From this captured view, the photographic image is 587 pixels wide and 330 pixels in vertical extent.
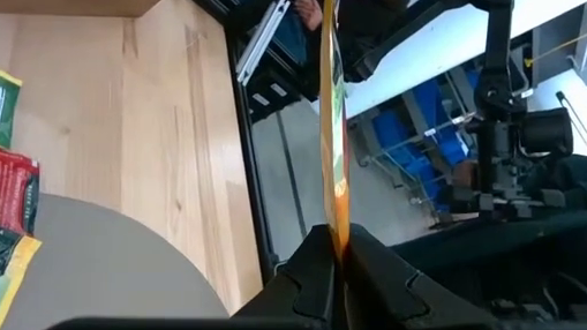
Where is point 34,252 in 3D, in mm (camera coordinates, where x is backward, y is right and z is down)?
(-229, -160, 54)

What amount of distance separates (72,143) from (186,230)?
12.8 cm

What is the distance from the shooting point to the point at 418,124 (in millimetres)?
3526

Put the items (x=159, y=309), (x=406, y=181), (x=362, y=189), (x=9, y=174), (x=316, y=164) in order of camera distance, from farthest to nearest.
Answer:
(x=406, y=181)
(x=362, y=189)
(x=316, y=164)
(x=159, y=309)
(x=9, y=174)

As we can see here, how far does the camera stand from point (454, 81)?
3393 mm

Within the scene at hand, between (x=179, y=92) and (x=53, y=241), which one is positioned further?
(x=179, y=92)

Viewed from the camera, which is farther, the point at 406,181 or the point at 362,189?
the point at 406,181

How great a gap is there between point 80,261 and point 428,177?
13.553 feet

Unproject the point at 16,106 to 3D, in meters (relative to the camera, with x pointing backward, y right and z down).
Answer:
(-0.271, -0.201, -0.042)

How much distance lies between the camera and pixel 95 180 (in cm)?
30.2

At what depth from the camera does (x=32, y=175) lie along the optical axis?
25.7 centimetres

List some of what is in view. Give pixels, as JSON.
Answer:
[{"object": "yellow-orange tea sachet", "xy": [331, 132]}]

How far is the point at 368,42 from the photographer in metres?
0.739

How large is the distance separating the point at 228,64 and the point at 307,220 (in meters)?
1.871

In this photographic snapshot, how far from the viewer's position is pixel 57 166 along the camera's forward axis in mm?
279

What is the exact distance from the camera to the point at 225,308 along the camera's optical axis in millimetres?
368

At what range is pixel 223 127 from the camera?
1.637 ft

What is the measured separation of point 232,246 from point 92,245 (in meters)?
0.163
